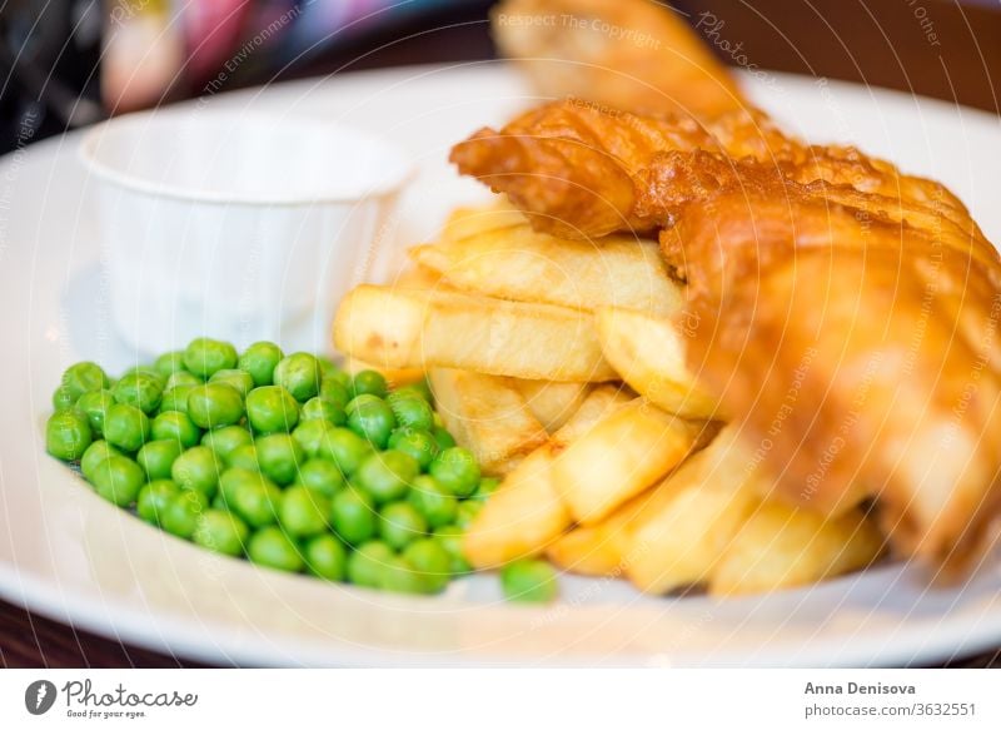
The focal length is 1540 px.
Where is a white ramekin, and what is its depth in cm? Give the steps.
Position in the image: (235, 221)
Endpoints: (100, 233), (393, 203)
Apparent span = √((393 − 100)² + (233 − 203)²) = 295 px
Physical span ≈ 6.3 cm
Depth = focal length × physical span / apparent span = 1540 × 6.3 / 295 = 32.9 cm
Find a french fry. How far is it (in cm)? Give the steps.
Position in the image: (469, 334)
Endpoints: (337, 317), (599, 349)
Apparent span = √((599 − 337)² + (349 − 317)²) = 264 px
Physical span ≈ 5.0 cm
Depth = focal length × physical span / apparent span = 1540 × 5.0 / 264 = 29.2 cm
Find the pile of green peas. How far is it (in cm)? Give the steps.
Position in the image: (275, 462)
Endpoints: (54, 402), (474, 515)
Apparent span = √((474 − 54)² + (515 − 402)²) = 435 px
Physical span ≈ 8.3 cm
Depth = focal length × physical span / apparent span = 1540 × 8.3 / 435 = 29.4 cm
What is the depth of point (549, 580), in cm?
28.3
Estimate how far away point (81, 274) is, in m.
0.34
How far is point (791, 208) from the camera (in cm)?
28.7
